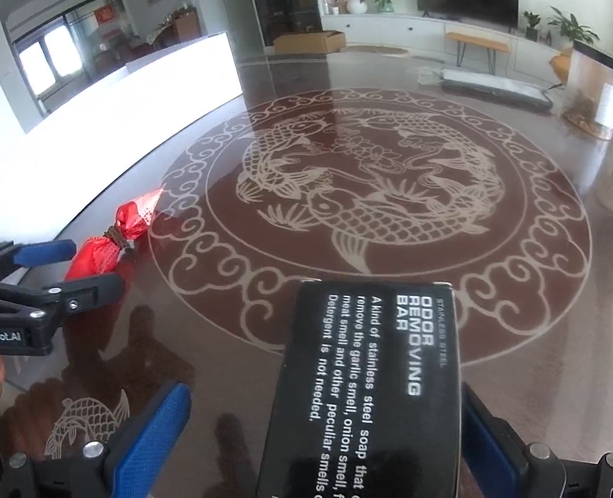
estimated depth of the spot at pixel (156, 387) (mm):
132
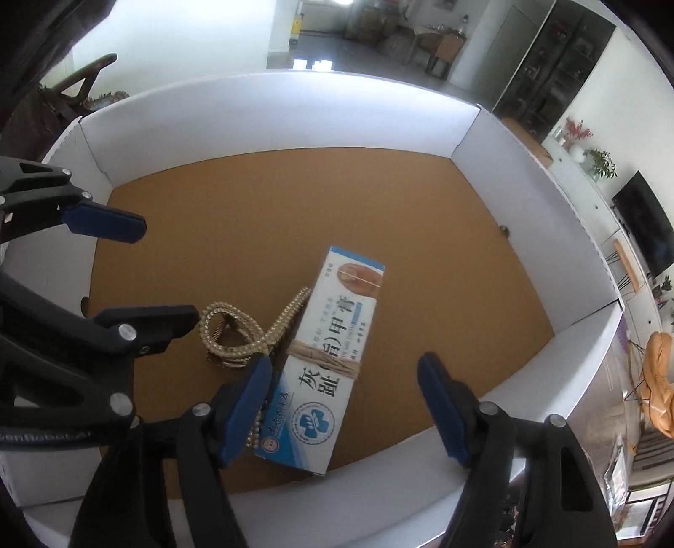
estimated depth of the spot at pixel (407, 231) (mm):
243
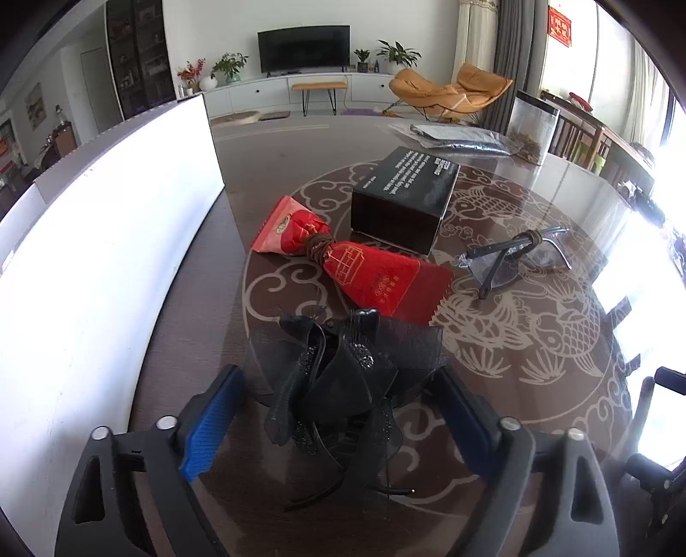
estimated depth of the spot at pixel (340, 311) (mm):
145
